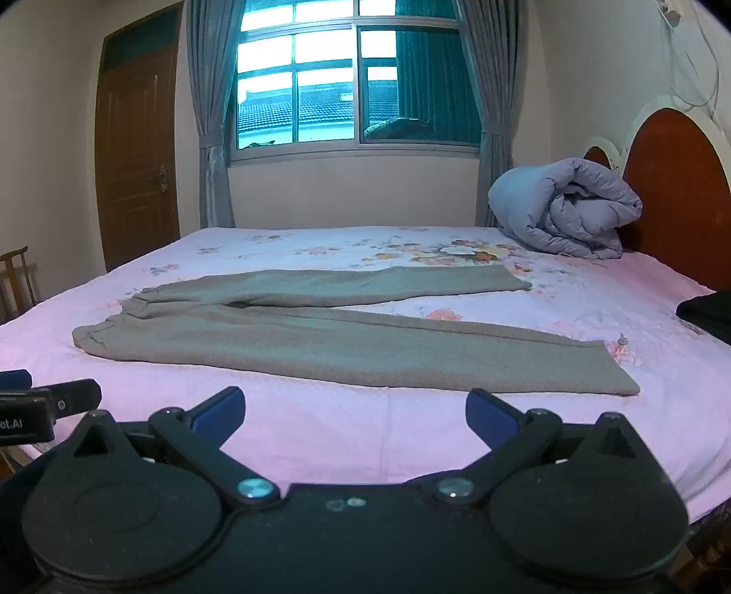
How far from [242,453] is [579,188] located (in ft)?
3.76

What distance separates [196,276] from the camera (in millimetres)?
806

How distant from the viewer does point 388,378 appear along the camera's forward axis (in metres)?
0.37

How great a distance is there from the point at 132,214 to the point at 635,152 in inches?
114.42

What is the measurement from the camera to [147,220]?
1.99 m

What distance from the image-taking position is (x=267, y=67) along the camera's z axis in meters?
1.72

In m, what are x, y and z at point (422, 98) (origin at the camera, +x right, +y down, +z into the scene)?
(0.368, -1.300, 1.770)

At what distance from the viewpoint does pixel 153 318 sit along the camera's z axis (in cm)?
54.8

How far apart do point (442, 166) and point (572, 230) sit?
42.92 inches

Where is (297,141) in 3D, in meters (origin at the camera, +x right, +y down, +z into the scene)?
(-0.403, -1.054, 1.900)

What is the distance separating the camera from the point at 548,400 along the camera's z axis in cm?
31.5

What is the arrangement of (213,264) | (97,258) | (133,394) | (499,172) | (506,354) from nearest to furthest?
(133,394) < (506,354) < (213,264) < (499,172) < (97,258)

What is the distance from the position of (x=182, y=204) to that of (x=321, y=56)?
130.6 centimetres

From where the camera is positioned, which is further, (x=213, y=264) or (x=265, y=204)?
(x=265, y=204)

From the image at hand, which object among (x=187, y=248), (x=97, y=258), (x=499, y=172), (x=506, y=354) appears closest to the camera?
(x=506, y=354)

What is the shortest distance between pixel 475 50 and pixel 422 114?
1.787 feet

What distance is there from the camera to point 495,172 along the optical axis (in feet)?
5.63

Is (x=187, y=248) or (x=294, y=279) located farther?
(x=187, y=248)

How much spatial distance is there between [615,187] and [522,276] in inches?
21.37

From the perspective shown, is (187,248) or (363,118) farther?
(363,118)

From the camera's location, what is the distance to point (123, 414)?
11.65 inches

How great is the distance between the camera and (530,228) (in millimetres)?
950

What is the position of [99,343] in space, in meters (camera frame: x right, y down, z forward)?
(-0.411, 0.050, 0.414)
